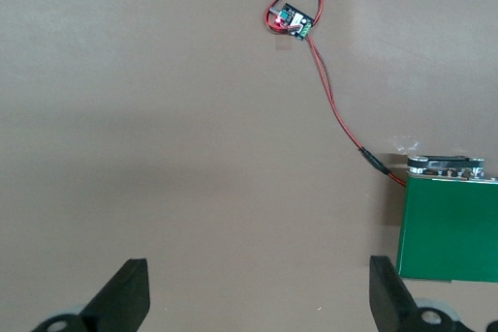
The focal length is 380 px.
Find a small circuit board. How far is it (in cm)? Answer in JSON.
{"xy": [289, 17], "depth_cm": 54.3}
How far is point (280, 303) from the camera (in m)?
0.616
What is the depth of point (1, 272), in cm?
59.4
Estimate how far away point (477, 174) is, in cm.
55.4
